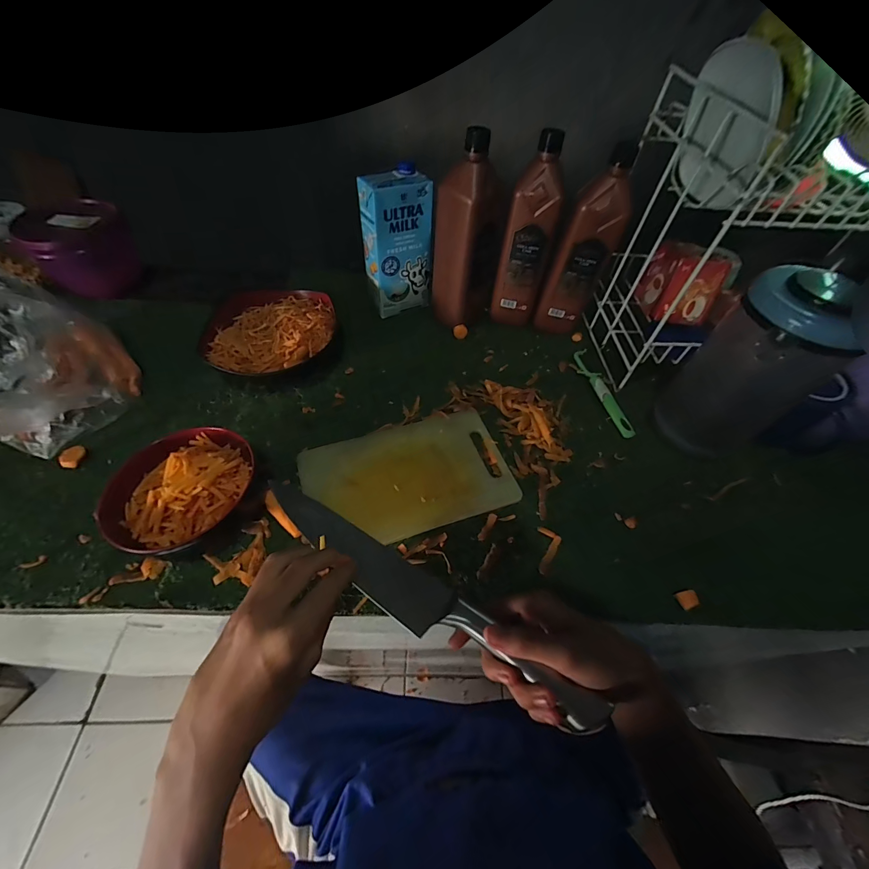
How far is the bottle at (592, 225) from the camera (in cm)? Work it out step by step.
Edges: (630, 140), (555, 333)
Real size parallel to the image plane ≈ 31.7 cm
Size in pixels = √((630 − 555)² + (333 − 140)²) = 207 px
Focal length ≈ 380 px
Distance from the camera = focal length × real size / size in pixels = 380 × 31.7 / 207 = 58.2 cm
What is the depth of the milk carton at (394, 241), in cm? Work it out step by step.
Edges: (394, 169), (407, 310)
Real size parallel to the image plane ≈ 22.5 cm
Size in pixels = √((407 − 394)² + (310 − 169)²) = 142 px
Distance from the camera = focal length × real size / size in pixels = 380 × 22.5 / 142 = 60.2 cm
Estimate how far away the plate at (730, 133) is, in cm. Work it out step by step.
Edges: (754, 37), (708, 208)
Real size parallel to the image plane ≈ 19.7 cm
Size in pixels = √((754 − 708)² + (208 − 37)²) = 177 px
Distance from the camera = focal length × real size / size in pixels = 380 × 19.7 / 177 = 42.3 cm
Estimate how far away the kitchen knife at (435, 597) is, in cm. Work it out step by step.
Edges: (270, 491), (603, 729)
Real size parallel to the image plane ≈ 32.5 cm
Size in pixels = √((603 − 270)² + (729 − 491)²) = 409 px
Distance from the camera = focal length × real size / size in pixels = 380 × 32.5 / 409 = 30.2 cm
